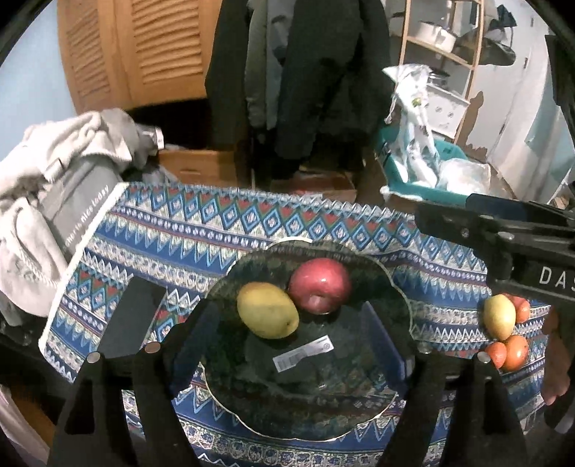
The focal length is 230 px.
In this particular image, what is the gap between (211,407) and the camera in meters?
0.195

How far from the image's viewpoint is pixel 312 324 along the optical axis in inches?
10.84

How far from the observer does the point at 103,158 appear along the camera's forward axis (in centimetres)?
34.9

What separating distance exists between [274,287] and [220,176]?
2.162 ft

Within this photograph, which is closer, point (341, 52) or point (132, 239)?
point (132, 239)

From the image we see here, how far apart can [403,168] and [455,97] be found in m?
0.377

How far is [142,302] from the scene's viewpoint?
0.272 m

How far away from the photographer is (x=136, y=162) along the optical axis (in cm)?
59.3

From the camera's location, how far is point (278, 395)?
0.217 m

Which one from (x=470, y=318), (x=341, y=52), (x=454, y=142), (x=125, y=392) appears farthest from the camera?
(x=454, y=142)

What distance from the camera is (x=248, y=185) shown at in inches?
35.67

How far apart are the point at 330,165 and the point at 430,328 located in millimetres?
700

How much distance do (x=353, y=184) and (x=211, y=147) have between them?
1.696 ft

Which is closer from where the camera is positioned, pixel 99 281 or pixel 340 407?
pixel 340 407

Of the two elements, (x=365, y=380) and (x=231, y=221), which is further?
(x=231, y=221)

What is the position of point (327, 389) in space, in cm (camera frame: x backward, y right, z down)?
(-22.2, 4.8, 18.6)

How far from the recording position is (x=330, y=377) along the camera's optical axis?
231 mm

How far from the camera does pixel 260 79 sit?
0.437 m

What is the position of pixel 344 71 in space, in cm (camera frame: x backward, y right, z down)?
(-40.6, 12.7, -36.8)

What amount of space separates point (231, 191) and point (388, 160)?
40.5cm

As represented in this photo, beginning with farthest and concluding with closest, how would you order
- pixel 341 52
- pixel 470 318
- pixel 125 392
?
pixel 341 52 → pixel 470 318 → pixel 125 392

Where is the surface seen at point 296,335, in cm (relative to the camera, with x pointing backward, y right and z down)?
(-26.7, 1.2, 12.8)

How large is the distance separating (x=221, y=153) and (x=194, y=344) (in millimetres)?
746
